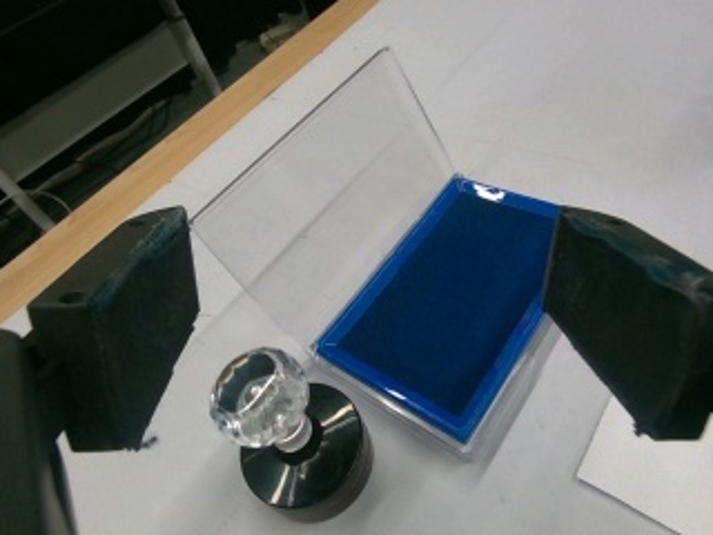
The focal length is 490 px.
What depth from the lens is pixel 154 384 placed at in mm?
84

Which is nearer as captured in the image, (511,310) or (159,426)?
(511,310)

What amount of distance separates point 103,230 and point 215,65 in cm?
177.5

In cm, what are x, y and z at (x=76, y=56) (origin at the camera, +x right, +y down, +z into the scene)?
(-83.7, -63.0, 141.9)

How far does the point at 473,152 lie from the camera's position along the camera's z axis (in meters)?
0.319

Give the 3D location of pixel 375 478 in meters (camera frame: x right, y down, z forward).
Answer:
(0.008, 0.088, 0.201)

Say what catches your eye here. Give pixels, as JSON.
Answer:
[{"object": "crystal-knobbed stamp", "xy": [290, 444]}]

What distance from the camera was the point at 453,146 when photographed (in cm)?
32.9

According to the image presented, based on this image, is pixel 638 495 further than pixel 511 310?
No

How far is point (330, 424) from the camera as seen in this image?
0.195 metres

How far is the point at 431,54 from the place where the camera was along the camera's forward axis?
414mm

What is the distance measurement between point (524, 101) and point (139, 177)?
1.096ft

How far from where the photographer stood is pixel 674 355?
0.074 m

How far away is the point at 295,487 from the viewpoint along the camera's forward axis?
18.4cm

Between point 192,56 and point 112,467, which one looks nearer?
point 112,467

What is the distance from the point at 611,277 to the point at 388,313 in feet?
0.501

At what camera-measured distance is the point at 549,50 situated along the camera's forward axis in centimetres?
37.5

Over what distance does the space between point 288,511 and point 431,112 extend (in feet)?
0.932
